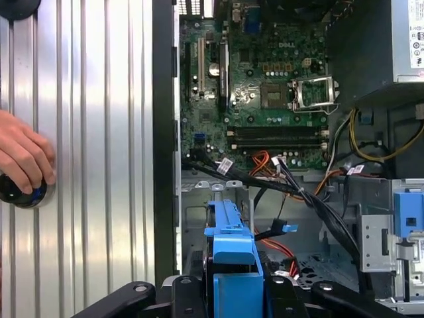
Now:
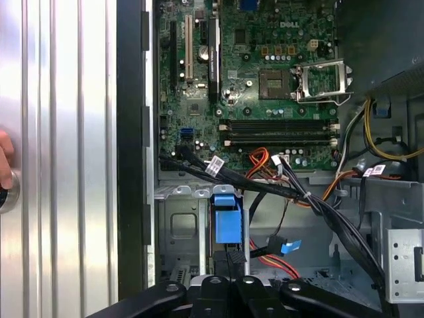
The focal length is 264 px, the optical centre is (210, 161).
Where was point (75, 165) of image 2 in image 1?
[103, 165]
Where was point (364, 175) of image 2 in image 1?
[348, 173]
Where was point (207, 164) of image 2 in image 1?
[218, 164]
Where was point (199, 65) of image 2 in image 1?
[210, 80]
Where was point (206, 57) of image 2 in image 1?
[216, 74]
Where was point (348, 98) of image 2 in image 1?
[336, 108]
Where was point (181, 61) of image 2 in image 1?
[195, 77]
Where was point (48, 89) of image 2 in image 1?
[79, 100]
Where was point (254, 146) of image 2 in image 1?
[256, 149]
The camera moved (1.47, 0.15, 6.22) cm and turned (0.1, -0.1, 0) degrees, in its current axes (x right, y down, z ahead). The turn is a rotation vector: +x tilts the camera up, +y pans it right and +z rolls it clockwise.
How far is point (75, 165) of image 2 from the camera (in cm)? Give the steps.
In image 1: (103, 165)
Lens distortion: small
Corrected for the turn = (103, 165) rotated by (-0.1, 0.1, 0) degrees = (104, 165)
Shift in x = 104 - 75 = 29 px
Pixels from centre = 104 - 210 = -106 px
Depth = (focal length × move right - pixels from centre × move ahead) / shift = (264 × 1.47 - (-106) × 6.22) / 29 = (388.08 - (-659.32)) / 29 = 1047.4 / 29 = 36.1 cm
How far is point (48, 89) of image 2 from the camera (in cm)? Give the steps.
In image 1: (79, 100)
Lens distortion: small
Corrected for the turn = (79, 100) rotated by (-0.1, 0.1, 0) degrees = (80, 101)
Shift in x = 80 - 48 = 32 px
Pixels from centre = 80 - 210 = -130 px
Depth = (focal length × move right - pixels from centre × move ahead) / shift = (264 × 1.47 - (-130) × 6.22) / 32 = (388.08 - (-808.6)) / 32 = 1196.68 / 32 = 37.4 cm
